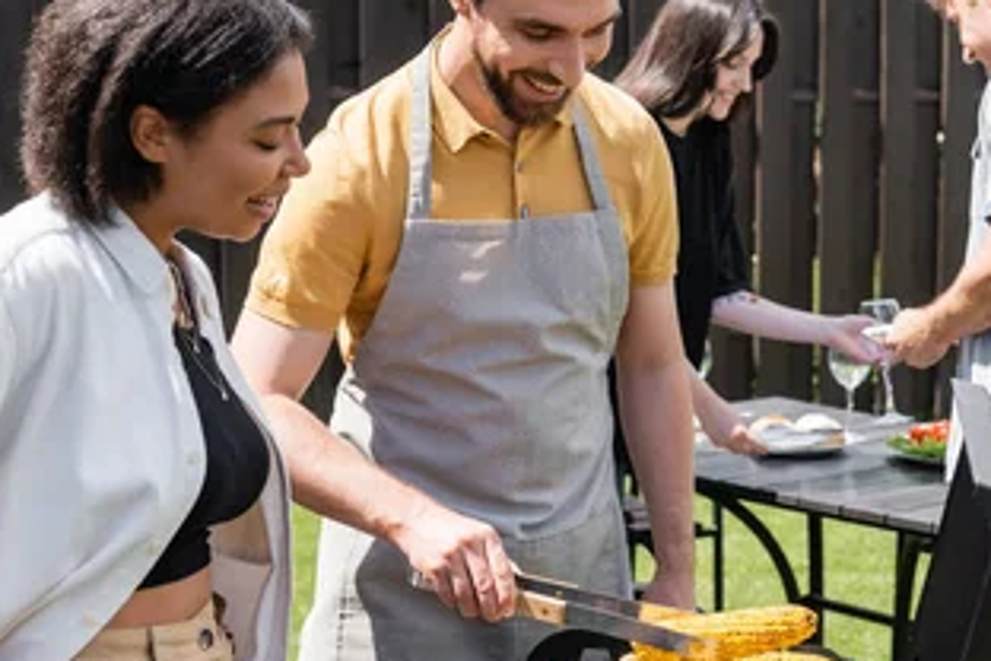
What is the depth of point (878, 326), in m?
5.203
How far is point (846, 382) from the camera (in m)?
5.348
